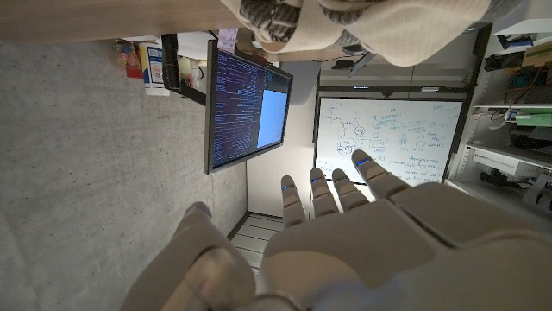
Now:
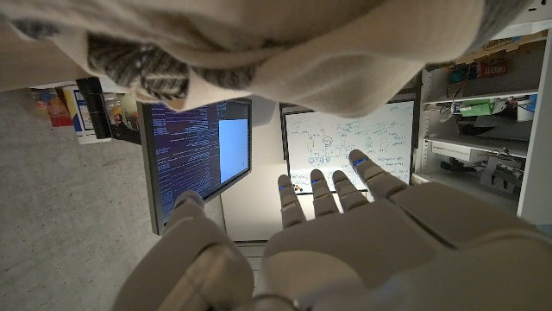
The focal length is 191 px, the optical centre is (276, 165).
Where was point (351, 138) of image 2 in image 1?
[385, 132]
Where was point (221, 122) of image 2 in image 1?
[265, 91]
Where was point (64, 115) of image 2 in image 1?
[137, 67]
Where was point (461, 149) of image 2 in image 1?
[507, 160]
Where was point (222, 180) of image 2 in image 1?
[259, 145]
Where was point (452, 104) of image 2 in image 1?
[508, 110]
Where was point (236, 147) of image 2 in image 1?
[274, 118]
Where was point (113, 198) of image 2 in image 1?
[162, 147]
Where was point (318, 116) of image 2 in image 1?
[354, 104]
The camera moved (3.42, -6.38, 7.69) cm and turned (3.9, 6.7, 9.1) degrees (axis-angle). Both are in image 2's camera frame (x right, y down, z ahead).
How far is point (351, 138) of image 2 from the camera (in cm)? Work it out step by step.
In image 1: (385, 132)
Lens distortion: small
Corrected for the turn = (385, 132) rotated by (-3.9, -6.7, -9.1) degrees = (351, 133)
Disparity in y = 133 − 138 = -5 px, too small to triangulate
Depth ≈ 182.7 cm
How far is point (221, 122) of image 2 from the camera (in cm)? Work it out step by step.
In image 1: (265, 91)
Lens distortion: small, but non-square pixels can throw off triangulation
Depth ≈ 77.7 cm
